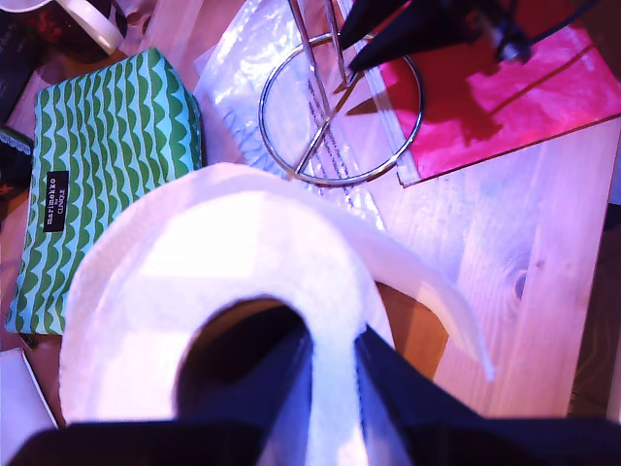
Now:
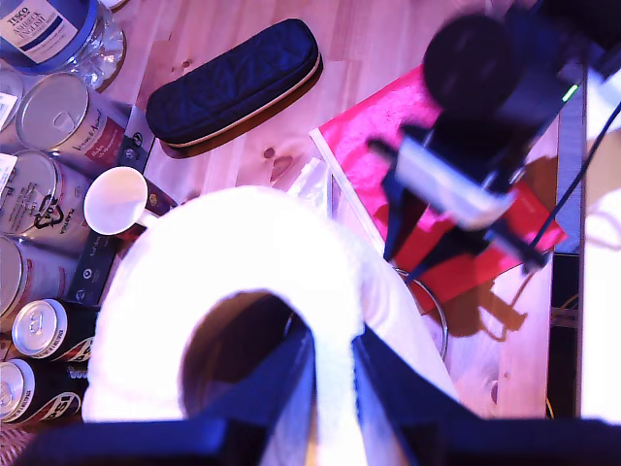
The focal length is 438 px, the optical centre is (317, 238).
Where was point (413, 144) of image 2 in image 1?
out of view
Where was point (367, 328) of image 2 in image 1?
moved
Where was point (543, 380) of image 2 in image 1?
[589, 275]
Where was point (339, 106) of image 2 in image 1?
out of view
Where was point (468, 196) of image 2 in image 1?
out of view
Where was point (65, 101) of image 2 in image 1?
out of view
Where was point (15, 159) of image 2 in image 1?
out of view
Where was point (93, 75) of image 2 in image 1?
out of view
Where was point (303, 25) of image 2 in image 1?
out of view
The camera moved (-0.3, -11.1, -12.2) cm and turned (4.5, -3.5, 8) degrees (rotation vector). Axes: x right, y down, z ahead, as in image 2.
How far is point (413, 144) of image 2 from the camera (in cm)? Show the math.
Match in image 1: out of view, so can't triangulate
Depth by eye ~ 26.9 cm
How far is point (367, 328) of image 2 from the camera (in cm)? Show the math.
Match in image 1: it moved, so can't triangulate
Depth by eye ~ 12.3 cm
